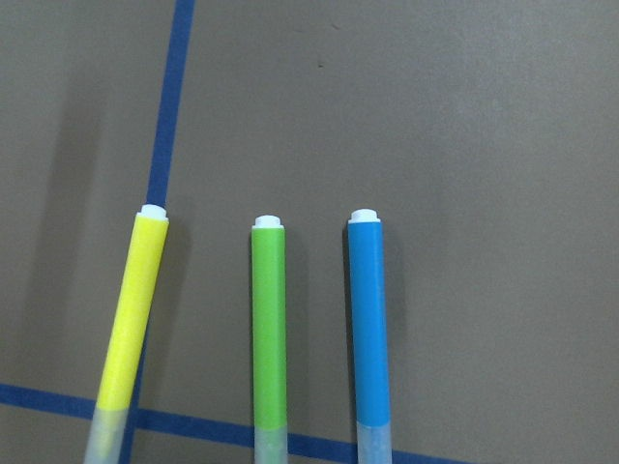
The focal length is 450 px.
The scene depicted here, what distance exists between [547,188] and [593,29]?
0.08 meters

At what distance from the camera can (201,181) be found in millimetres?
223

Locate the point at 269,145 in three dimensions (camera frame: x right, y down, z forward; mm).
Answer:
(-20, -42, 222)

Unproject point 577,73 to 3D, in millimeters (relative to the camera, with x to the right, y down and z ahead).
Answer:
(128, -75, 212)

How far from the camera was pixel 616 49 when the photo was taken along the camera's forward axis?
21.1 centimetres

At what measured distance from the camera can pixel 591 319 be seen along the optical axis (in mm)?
206

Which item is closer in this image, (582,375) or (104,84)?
(582,375)

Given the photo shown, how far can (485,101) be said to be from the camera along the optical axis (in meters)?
0.21

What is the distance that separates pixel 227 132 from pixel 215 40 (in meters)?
0.05

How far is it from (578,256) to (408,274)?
0.08 m

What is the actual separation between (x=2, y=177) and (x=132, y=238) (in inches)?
3.30

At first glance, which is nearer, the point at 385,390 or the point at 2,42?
the point at 385,390

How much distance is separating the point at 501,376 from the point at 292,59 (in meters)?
0.18

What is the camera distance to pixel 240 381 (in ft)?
0.71

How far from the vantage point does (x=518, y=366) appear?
208 mm

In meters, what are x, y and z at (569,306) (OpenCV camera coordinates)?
(0.121, 0.036, 0.207)

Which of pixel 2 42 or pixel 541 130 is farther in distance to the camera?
pixel 2 42

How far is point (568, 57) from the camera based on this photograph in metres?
0.21

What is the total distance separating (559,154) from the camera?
0.692 feet

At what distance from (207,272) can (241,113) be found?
0.08m

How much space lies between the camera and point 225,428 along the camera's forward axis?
216mm
